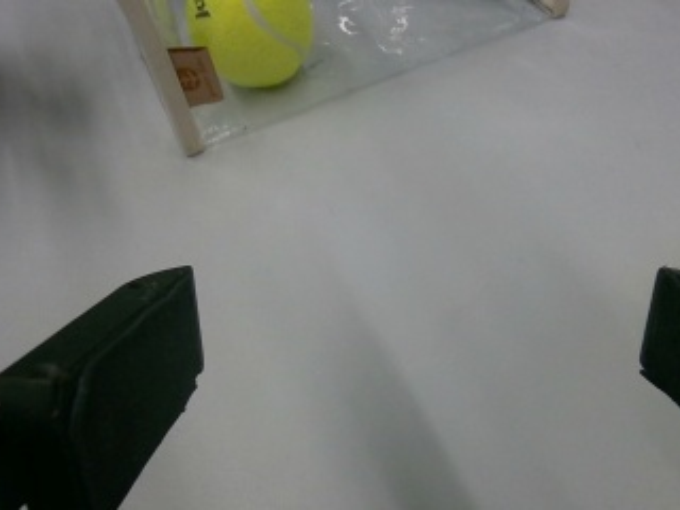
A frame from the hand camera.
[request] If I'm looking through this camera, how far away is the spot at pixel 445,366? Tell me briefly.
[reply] About 18 cm from the camera.
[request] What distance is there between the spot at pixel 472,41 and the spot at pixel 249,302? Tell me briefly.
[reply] About 21 cm.
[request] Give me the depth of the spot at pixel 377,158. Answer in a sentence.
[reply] Its depth is about 24 cm.
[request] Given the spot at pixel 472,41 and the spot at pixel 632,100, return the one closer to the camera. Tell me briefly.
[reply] Should be the spot at pixel 632,100.
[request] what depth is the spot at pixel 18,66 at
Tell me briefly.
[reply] About 32 cm.
